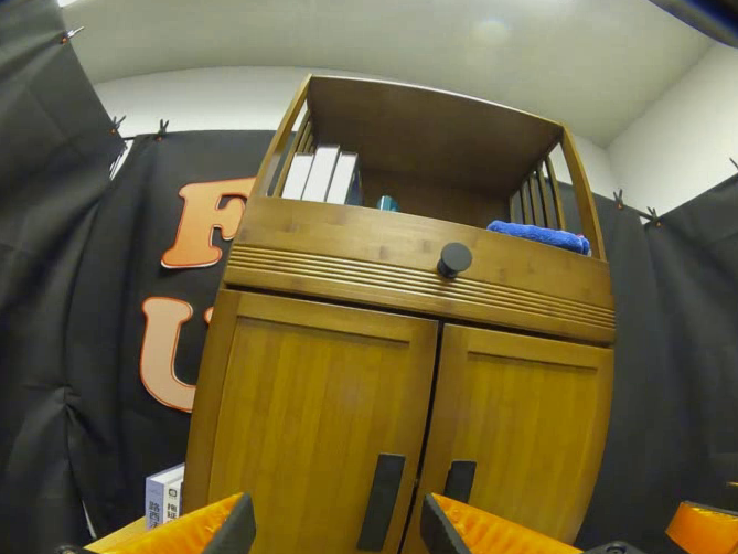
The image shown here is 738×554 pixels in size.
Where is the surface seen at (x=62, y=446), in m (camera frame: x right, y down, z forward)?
(-0.775, 0.449, 0.534)

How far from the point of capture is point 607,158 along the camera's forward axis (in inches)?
69.70

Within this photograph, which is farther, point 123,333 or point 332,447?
point 123,333

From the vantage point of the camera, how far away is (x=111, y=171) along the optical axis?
868 millimetres

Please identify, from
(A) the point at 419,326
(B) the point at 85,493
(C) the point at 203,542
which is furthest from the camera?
(B) the point at 85,493

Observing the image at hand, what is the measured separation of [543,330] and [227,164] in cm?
92.5

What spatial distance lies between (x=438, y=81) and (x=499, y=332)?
1919 mm

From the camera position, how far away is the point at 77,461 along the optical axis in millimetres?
558

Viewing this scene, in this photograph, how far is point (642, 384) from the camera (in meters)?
0.78

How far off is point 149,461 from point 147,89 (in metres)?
2.06

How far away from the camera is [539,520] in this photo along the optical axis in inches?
12.62

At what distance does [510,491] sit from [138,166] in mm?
1254

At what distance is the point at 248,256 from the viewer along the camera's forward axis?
0.41 metres

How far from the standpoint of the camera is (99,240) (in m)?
0.76

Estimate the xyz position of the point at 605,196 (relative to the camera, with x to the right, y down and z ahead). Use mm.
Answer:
(811, -346, 999)

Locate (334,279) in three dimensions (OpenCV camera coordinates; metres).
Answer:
(-0.039, 0.003, 0.403)

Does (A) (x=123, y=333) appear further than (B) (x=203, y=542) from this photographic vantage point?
Yes

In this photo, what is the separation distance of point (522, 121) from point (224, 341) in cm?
73.9

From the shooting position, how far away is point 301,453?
1.098 ft

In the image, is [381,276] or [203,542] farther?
[381,276]

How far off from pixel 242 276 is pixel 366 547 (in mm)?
387

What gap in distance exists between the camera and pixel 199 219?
2.807ft

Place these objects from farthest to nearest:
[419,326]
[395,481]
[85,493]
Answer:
[85,493] > [419,326] > [395,481]
